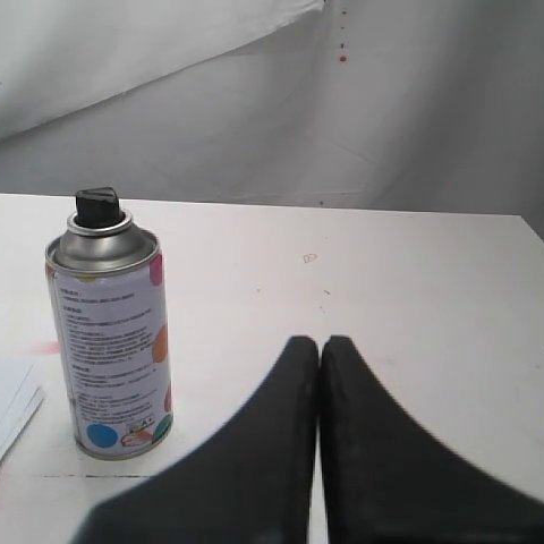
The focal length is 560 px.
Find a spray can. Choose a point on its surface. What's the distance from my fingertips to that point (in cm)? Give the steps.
Where the fingertips would meet: pixel (318, 405), depth: about 12.0 cm
Spray can: pixel (112, 333), depth: about 30.3 cm
Ahead = object depth - fingertip depth = 30.3 - 12.0 = 18.3 cm
Right of the fingertips: about -10.9 cm
Down from the fingertips: about 1.2 cm
Distance = sqrt(ahead^2 + right^2 + down^2) = sqrt(18.3^2 + (-10.9)^2 + 1.2^2) = 21.3 cm
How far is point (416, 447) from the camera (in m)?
0.074
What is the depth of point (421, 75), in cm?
92.5
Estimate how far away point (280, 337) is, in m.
0.463
